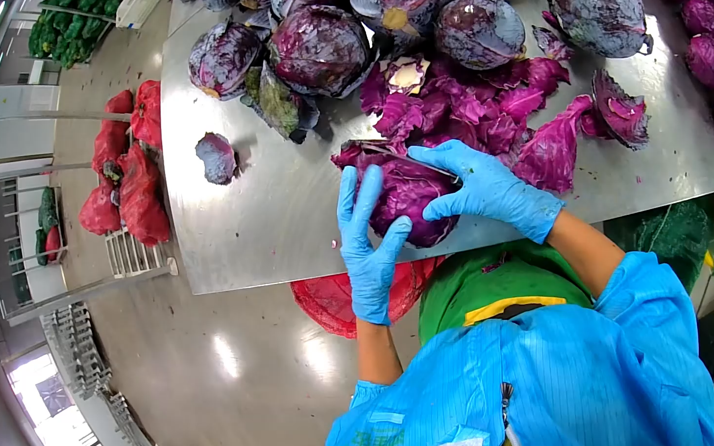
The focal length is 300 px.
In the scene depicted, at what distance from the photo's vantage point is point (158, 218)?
1.762 metres

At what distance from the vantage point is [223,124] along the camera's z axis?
1.905 feet

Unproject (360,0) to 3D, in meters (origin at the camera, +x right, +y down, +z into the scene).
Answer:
(-0.006, -0.307, 0.333)

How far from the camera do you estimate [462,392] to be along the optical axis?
0.197 meters

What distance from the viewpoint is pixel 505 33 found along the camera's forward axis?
0.287 metres

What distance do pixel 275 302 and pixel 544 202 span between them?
4.981ft

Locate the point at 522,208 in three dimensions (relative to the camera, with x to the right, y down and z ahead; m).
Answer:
(0.173, -0.016, 0.284)

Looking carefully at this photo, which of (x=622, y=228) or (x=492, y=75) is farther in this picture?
(x=622, y=228)

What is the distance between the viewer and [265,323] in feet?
5.474

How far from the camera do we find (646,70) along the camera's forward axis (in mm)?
279

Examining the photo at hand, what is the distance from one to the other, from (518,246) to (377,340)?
277mm

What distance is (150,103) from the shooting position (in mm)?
1081

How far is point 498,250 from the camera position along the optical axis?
482mm

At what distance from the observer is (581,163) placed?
13.96 inches

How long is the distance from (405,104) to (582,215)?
1.057 feet

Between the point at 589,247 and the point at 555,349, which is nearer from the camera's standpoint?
the point at 555,349

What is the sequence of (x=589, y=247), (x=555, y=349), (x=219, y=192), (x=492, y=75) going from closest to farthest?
1. (x=555, y=349)
2. (x=589, y=247)
3. (x=492, y=75)
4. (x=219, y=192)

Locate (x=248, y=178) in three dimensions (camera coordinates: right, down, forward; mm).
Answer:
(-218, -88, 571)

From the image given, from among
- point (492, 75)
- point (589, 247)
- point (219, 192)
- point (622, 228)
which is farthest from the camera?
point (622, 228)

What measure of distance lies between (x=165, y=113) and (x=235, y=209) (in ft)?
1.262

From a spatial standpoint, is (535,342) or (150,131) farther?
(150,131)

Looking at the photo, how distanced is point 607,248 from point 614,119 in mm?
230

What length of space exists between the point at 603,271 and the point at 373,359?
0.303 m
